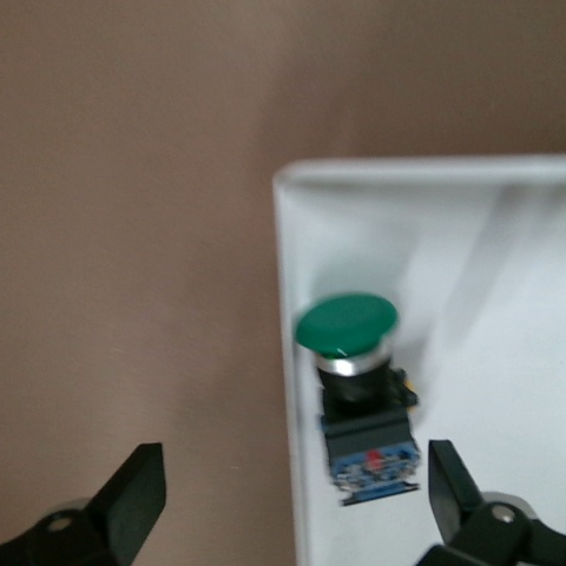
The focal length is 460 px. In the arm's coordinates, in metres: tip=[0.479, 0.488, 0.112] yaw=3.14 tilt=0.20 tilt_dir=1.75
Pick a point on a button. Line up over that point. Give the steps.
Button: pixel (354, 389)
Spot straight below the gripper: (299, 341)
Gap right in the picture ≈ 0.024 m
Gap up in the picture ≈ 0.005 m (measured in the arm's xy plane; from this camera angle, the point appears below the landing spot)
Picture right, in the arm's axes = (cos(yaw), sin(yaw)) = (cos(3.14), sin(3.14)) = (-1.000, 0.002)
Picture up, in the arm's axes = (-sin(yaw), cos(yaw)) = (-0.002, -1.000)
Move = gap right * picture right + gap up * picture up = 0.024 * (-1.000, 0.002) + 0.005 * (-0.002, -1.000) = (-0.024, -0.005) m
Goal = tip + move = (0.479, 0.488) + (-0.024, -0.005) = (0.455, 0.483) m
Length of the move = sqrt((-0.024)^2 + (-0.005)^2) = 0.025 m
Already lined up (within 0.02 m)? 0.025 >= 0.02, so no
